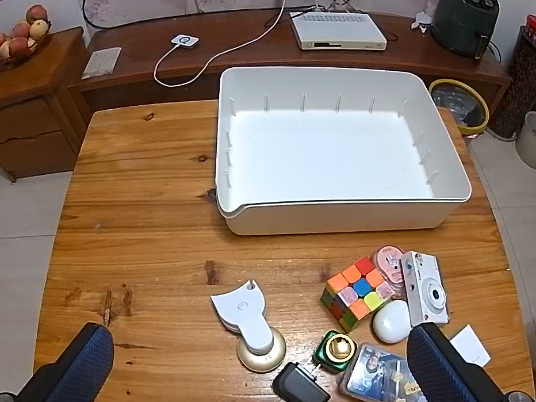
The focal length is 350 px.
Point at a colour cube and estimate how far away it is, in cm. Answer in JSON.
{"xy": [359, 288], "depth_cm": 33.7}
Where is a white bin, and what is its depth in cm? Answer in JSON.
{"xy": [318, 148], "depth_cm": 48.7}
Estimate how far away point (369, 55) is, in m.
1.05
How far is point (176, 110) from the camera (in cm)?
53.2
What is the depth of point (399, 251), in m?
0.39
